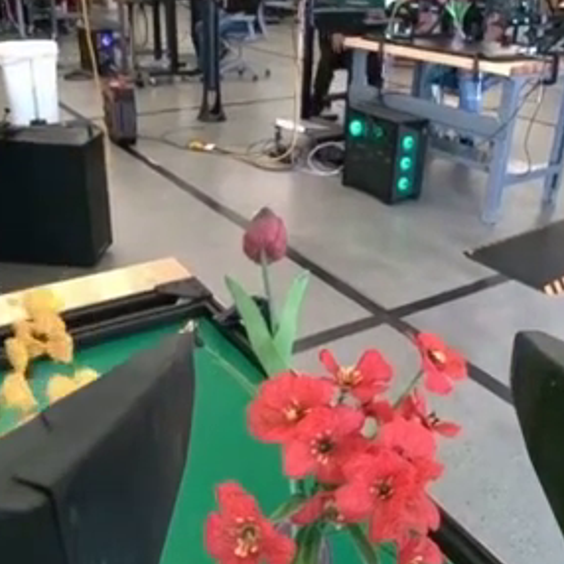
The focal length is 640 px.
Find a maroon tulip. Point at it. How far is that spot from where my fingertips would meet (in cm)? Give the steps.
Where the fingertips would meet: pixel (342, 368), depth ≈ 10.9 cm
Maroon tulip: pixel (267, 231), depth ≈ 50.3 cm
Forward = object depth - fingertip depth = 50.3 - 10.9 = 39.4 cm
Right of the fingertips ≈ -2.1 cm
Down from the fingertips ≈ -4.0 cm
Distance = √(forward² + right² + down²) = √(39.4² + (-2.1)² + (-4.0)²) = 39.7 cm
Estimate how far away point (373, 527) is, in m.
0.251
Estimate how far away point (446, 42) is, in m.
3.520
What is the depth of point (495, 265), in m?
3.012
